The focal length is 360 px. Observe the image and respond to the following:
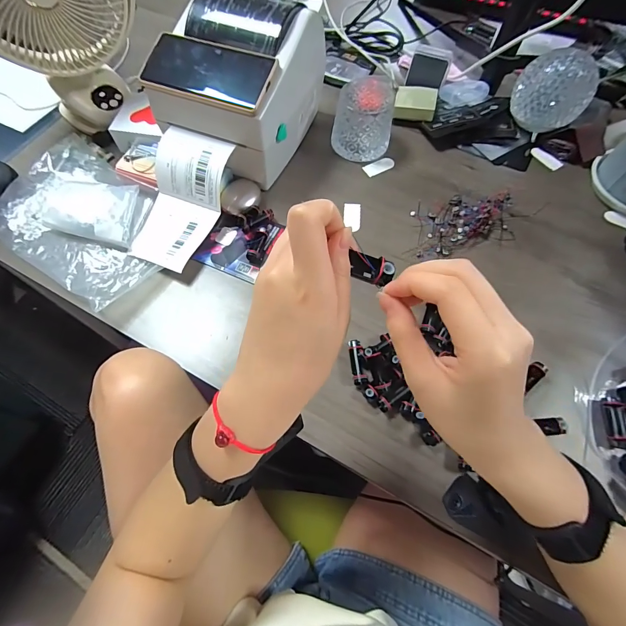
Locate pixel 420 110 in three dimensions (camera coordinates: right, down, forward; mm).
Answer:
(170, -325, 571)

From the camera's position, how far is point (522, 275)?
476 mm

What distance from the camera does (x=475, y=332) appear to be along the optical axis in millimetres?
179

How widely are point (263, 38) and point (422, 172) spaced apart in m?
0.286

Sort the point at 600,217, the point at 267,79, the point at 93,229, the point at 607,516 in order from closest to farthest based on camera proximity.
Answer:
the point at 607,516 → the point at 267,79 → the point at 93,229 → the point at 600,217

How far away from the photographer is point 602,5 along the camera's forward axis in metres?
0.477

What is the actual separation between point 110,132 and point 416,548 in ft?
2.401

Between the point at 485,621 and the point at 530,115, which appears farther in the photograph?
the point at 530,115

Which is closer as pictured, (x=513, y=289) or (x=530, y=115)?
(x=513, y=289)

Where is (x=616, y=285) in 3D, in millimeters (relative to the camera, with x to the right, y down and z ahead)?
(380, -36, 471)

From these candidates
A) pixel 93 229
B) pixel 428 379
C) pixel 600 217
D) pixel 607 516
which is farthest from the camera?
pixel 600 217

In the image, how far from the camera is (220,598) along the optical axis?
0.374 meters

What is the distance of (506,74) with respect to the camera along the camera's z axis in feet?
2.020

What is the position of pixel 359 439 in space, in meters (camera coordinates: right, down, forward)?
(0.047, 0.134, 0.388)

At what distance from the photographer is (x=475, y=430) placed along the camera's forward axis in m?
0.202

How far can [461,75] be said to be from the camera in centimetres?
62.8

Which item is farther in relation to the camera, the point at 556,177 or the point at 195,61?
the point at 556,177

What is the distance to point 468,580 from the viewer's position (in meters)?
0.459

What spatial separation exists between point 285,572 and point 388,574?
0.414ft

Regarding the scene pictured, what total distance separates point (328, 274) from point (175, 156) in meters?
0.368

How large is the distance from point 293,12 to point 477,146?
0.333m

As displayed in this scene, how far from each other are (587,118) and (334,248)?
593mm

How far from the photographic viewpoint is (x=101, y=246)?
47.6 cm
